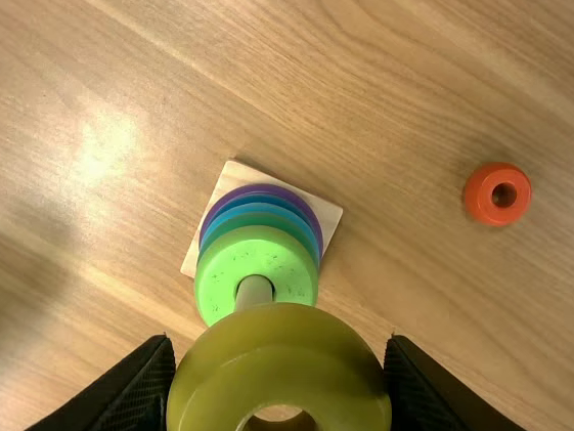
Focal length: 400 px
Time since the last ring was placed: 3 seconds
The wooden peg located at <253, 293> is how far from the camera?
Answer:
0.152 m.
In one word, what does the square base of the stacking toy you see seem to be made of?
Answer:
Wood
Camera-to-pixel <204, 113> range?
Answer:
0.267 m.
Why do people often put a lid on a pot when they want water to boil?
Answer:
A lid keeps heat in, so the water boils sooner.
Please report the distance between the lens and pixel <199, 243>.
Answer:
0.260 m.
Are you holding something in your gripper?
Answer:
Yes, a ring.
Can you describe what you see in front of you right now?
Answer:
I'm looking down at a ring-stacking toy with purple, blue, teal and light green rings on its peg. My black gripper is holding an olive-yellow ring over the toy. A small red-orange ring lies off to the right by itself.
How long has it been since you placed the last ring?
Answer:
3 seconds
